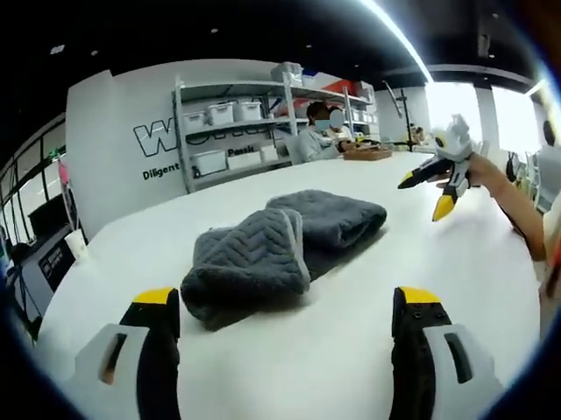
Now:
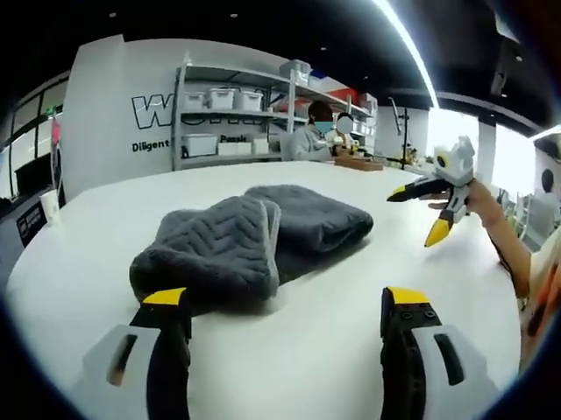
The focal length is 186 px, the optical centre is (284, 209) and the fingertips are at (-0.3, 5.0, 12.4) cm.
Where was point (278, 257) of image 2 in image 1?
[306, 258]
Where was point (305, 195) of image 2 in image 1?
[320, 198]
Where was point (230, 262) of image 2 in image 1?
[266, 269]
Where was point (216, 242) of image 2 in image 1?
[250, 254]
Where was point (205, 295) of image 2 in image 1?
[248, 300]
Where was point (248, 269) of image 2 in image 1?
[283, 272]
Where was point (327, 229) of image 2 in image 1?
[344, 227]
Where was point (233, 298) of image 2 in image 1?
[273, 299]
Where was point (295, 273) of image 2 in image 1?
[323, 269]
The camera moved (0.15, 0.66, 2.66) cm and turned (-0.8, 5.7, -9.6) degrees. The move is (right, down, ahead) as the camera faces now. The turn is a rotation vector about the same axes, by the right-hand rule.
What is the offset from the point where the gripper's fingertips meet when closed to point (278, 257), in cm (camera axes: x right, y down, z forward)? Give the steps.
In image 1: (306, 258)
Lens distortion: small
With the camera's turn undone = (306, 258) rotated by (0.8, -5.7, 9.6) degrees = (279, 256)
Parallax in x = 279 - 278 = 1 px, too small to triangulate
Depth by eye ≈ 19.6 cm
Right of the camera = (x - centre x) * depth / focal length = (278 - 284) * 19.6 / 186 = -0.6 cm
Down from the camera = (y - centre y) * depth / focal length = (257 - 209) * 19.6 / 186 = 5.1 cm
From the fingertips = (right, down, depth) - fingertips = (-0.6, 5.1, 19.6) - (-0.3, 5.0, 12.4) = (-0.3, 0.1, 7.2) cm
Would closing now pinch that exact spot? no
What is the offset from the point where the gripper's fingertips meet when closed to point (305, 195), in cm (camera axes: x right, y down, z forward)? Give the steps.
In image 1: (320, 198)
Lens distortion: small
With the camera's turn undone = (320, 198) rotated by (0.8, -5.7, 9.6) degrees = (303, 200)
Parallax in y = 200 - 195 = 5 px, too small to triangulate
Depth by eye ≈ 31.0 cm
Right of the camera = (x - centre x) * depth / focal length = (305 - 284) * 31.0 / 186 = 3.5 cm
Down from the camera = (y - centre y) * depth / focal length = (195 - 209) * 31.0 / 186 = -2.3 cm
From the fingertips = (right, down, depth) - fingertips = (3.5, -2.3, 31.0) - (-0.3, 5.0, 12.4) = (3.8, -7.3, 18.6) cm
Would closing now pinch that exact spot? no
